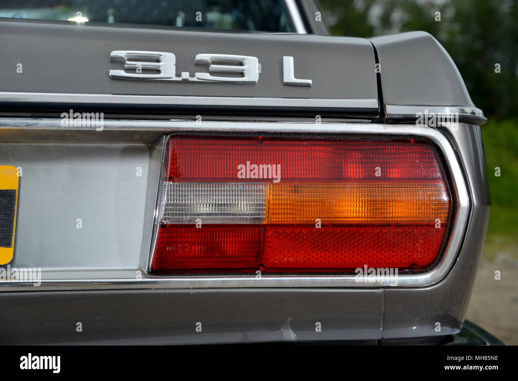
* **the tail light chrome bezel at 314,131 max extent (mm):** 355
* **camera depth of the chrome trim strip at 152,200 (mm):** 770
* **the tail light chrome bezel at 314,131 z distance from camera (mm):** 777
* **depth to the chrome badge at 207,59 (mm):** 768
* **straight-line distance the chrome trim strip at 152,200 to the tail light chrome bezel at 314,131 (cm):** 19.4
